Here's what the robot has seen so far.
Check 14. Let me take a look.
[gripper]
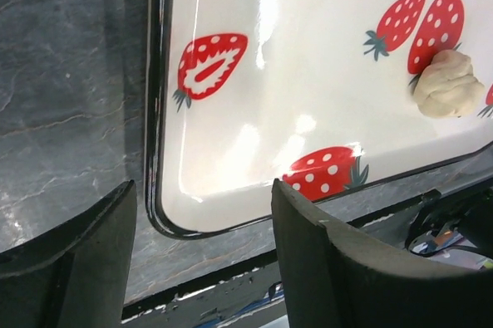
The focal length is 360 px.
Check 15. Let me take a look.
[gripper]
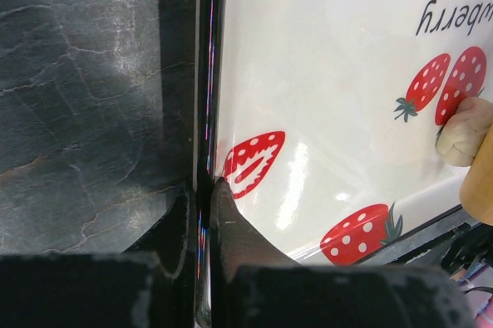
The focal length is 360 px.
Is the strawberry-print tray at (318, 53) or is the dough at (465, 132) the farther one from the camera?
The dough is further away.
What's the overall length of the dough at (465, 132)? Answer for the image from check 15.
Best guess, 5 centimetres.
